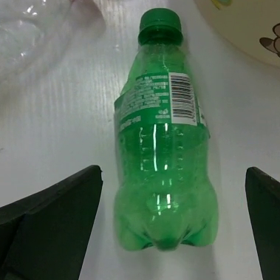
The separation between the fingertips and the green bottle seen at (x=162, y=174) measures 1 cm.
